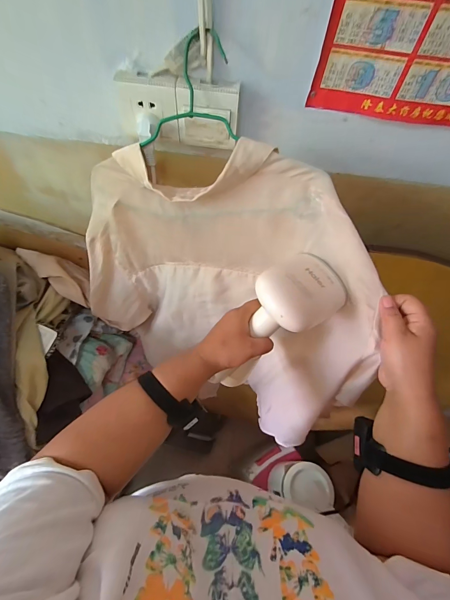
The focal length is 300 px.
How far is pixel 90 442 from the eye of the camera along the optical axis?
0.34 m

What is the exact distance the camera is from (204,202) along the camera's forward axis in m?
0.47

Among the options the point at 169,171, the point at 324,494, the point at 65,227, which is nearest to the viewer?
the point at 169,171

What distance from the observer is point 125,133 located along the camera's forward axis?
1.631 feet

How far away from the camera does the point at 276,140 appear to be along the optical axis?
0.47 metres

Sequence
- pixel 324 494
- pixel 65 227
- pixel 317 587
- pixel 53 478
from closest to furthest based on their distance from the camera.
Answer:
1. pixel 317 587
2. pixel 53 478
3. pixel 65 227
4. pixel 324 494

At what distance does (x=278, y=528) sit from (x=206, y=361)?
191 millimetres

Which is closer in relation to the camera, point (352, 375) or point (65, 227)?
point (352, 375)

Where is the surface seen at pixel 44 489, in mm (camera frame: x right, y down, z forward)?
(-168, 175, 283)

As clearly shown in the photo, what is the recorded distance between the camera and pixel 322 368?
503 millimetres

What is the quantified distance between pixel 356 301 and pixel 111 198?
1.375 feet

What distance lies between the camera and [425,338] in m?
0.35

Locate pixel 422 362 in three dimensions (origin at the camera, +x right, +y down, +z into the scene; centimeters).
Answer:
(22.6, 7.1, 34.8)

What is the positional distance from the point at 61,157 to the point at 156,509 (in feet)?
1.95

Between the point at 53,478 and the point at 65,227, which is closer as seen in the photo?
the point at 53,478

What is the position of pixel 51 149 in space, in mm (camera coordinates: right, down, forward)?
(-320, -277, 553)

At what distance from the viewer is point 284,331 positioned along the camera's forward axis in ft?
1.90

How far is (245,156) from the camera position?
0.39 m

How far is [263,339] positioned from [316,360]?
150 millimetres

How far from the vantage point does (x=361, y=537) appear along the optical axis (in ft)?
1.19

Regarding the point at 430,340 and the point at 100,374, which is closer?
the point at 430,340

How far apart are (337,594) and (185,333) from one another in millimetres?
537

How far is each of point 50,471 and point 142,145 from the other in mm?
428
